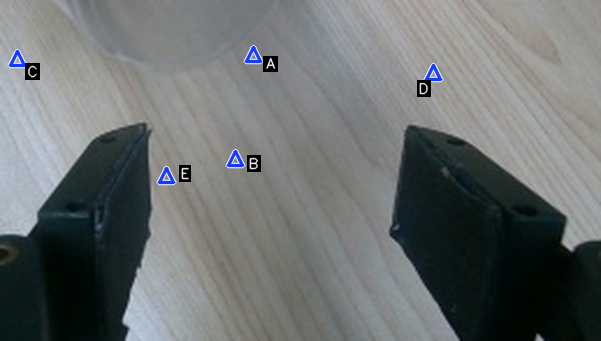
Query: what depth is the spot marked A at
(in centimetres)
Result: 20.5 centimeters.
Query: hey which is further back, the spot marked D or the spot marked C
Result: The spot marked D.
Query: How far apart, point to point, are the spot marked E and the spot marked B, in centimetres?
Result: 2.8 centimeters.
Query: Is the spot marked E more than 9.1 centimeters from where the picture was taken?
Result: Yes.
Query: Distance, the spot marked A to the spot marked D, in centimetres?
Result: 7.6 centimeters.
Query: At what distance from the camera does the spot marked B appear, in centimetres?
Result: 19.8 centimeters.
